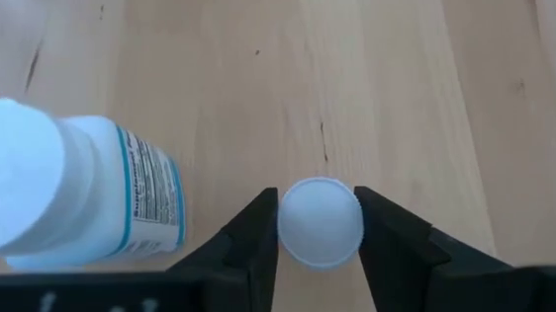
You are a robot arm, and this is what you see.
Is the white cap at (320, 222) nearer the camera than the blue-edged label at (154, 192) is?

yes

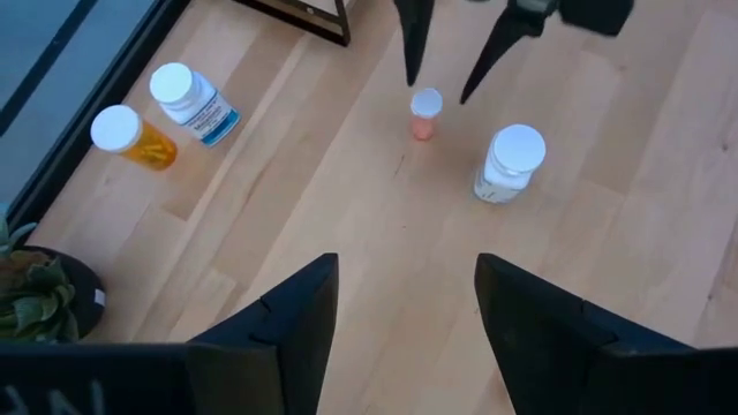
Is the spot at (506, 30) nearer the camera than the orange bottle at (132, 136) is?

yes

